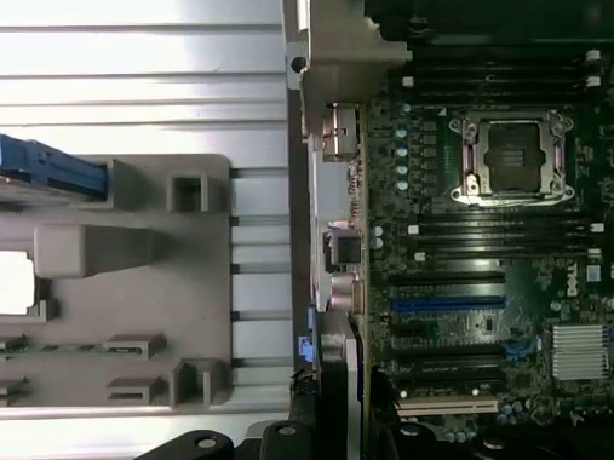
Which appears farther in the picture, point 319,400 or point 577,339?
point 577,339

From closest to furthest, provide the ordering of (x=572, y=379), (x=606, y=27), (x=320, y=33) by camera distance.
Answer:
(x=320, y=33) < (x=606, y=27) < (x=572, y=379)

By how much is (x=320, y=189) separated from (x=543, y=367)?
273 millimetres

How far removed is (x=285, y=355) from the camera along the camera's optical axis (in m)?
0.398

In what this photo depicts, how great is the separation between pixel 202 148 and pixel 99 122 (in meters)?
0.088

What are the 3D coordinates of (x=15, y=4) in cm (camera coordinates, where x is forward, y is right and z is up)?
(40.5, -24.1, 18.7)

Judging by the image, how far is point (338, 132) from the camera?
145 mm

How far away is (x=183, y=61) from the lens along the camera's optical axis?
1.323 ft

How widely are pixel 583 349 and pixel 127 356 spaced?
36.3 centimetres

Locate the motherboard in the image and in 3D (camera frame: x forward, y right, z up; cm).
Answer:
(501,233), at (38.0, 15.7, -0.3)

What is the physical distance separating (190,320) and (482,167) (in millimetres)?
267

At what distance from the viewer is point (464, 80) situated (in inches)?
15.05

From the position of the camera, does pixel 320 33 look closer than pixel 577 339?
Yes

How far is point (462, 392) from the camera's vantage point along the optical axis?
0.378 metres

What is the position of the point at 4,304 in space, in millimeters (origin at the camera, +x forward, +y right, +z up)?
(376, -239, -59)

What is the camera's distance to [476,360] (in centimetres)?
38.0

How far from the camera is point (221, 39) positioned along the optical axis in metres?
0.403

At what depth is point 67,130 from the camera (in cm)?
40.3
